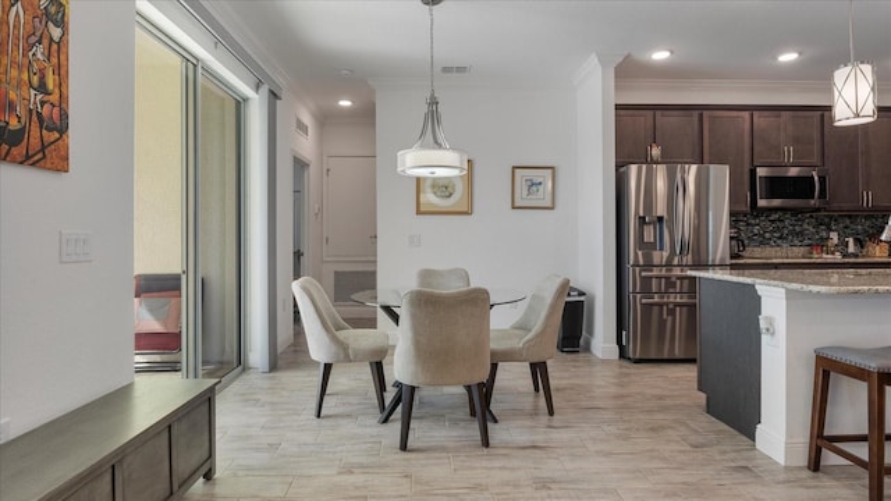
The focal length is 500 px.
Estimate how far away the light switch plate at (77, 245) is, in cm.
184.4
